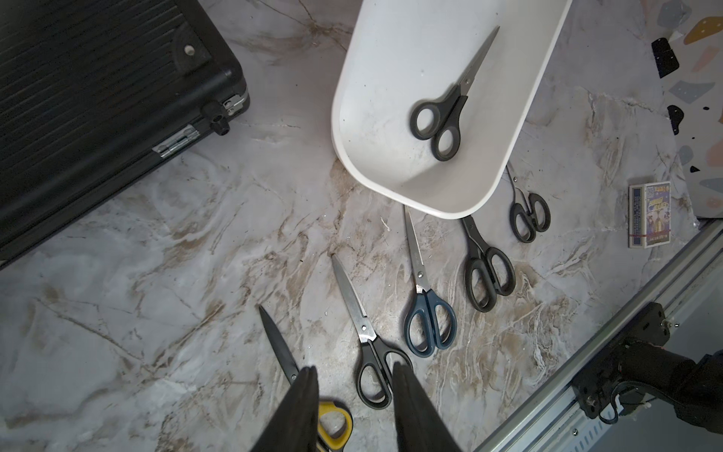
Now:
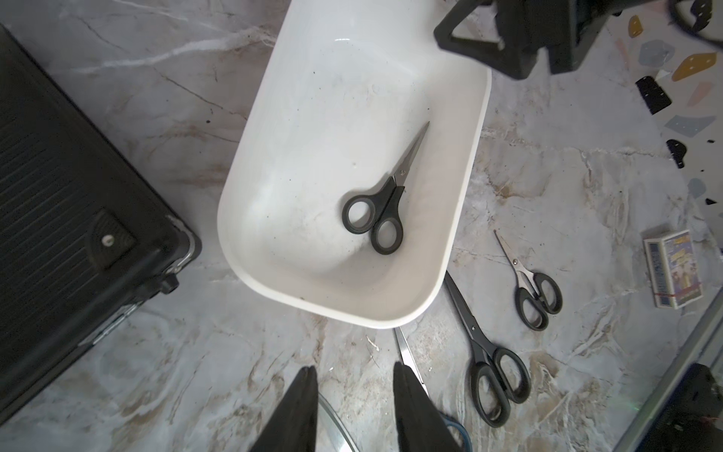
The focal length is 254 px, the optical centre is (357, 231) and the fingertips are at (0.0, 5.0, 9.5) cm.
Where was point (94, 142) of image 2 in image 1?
out of view
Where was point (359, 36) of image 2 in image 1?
out of view
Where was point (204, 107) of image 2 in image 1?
out of view
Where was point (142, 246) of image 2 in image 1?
[217, 64]
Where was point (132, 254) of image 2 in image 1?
[208, 68]
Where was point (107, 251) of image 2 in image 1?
[188, 59]
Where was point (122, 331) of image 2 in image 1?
[176, 166]
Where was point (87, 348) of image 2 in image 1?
[153, 165]
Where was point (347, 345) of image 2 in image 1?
[363, 220]
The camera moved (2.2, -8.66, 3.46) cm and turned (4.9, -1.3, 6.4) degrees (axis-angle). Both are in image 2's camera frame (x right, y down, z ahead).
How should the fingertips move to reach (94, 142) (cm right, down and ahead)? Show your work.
Match in image 1: out of view, so can't triangulate
Depth by eye ~ 15.3 cm
Right of the camera ~ -15.9 cm
Down from the camera ~ -5.1 cm
Offset = (right, down, depth) - fingertips = (-15.9, -5.1, 15.3) - (0.0, 5.0, 9.5) = (-15.9, -10.1, 5.8) cm
Between the fingers? no
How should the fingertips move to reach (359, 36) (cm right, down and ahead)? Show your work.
Match in image 1: out of view, so can't triangulate
Depth by eye ~ 24.1 cm
Right of the camera ~ 0.2 cm
Down from the camera ~ -17.5 cm
Offset = (right, down, depth) - fingertips = (0.2, -17.5, 24.1) - (0.0, 5.0, 9.5) = (0.2, -22.5, 14.6) cm
Between the fingers? no
